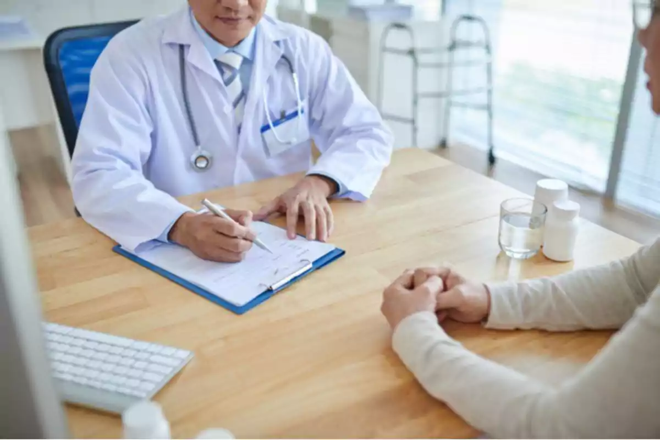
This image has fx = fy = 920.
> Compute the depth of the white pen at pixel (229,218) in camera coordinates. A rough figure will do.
About 144 centimetres from the camera.
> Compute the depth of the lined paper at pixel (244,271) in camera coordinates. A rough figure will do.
About 139 centimetres from the camera.
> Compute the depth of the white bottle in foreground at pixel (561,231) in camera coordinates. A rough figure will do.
About 140 centimetres from the camera.
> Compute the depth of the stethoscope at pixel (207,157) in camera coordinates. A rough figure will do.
About 180 centimetres from the camera.
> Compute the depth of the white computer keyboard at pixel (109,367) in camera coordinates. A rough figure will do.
About 117 centimetres from the camera.
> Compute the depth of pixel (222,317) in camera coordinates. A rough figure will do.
About 128 centimetres from the camera.
